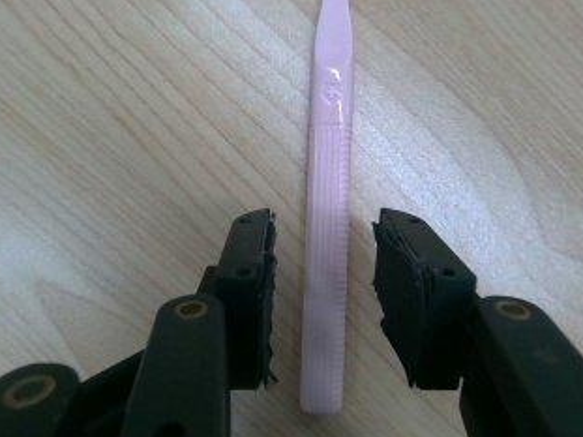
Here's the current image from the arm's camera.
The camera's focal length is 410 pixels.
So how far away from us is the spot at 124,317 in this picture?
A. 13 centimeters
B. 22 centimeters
A
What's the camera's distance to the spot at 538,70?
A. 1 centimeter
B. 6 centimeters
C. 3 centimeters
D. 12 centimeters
D
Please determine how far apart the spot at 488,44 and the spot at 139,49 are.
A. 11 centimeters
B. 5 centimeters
A
